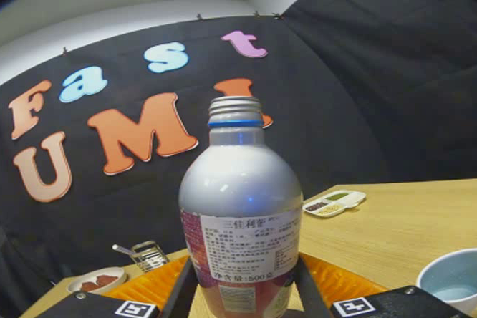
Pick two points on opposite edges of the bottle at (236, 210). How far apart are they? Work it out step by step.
Physical size ≈ 6.0 cm
Edges: (179, 206), (300, 216)
Size in pixels = sqrt((300 - 179)^2 + (216 - 206)^2) = 121 px
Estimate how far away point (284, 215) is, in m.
0.106
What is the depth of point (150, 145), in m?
0.724
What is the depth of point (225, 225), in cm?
10.2
